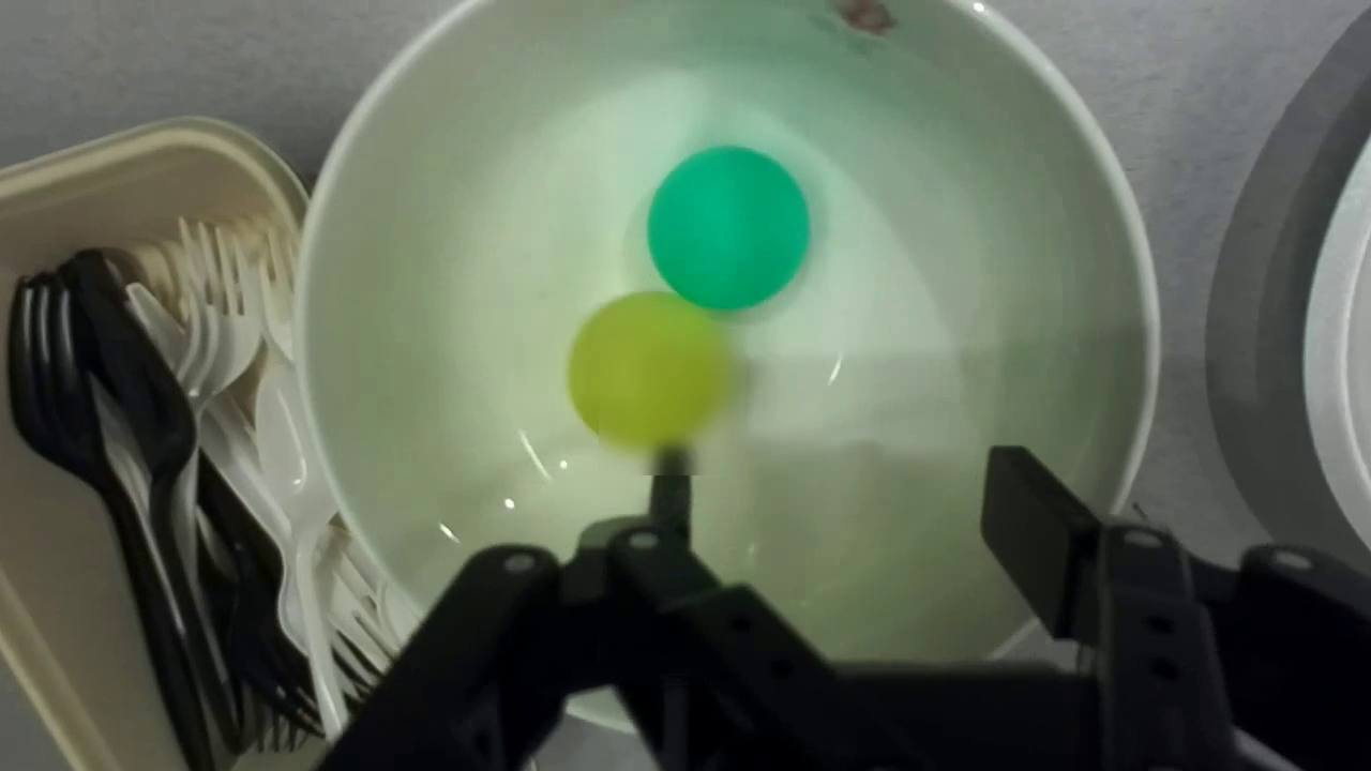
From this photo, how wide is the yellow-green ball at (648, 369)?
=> Somewhere near 46 mm.
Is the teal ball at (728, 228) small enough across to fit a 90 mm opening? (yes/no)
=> Yes
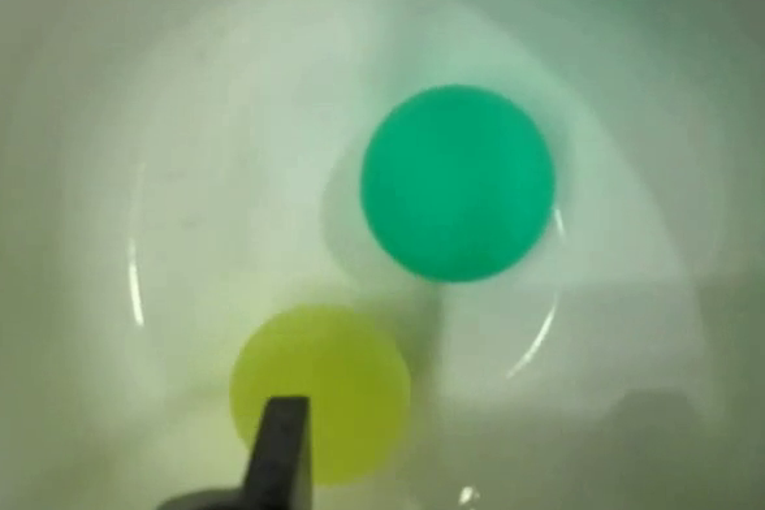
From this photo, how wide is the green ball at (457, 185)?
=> Somewhere near 42 mm.
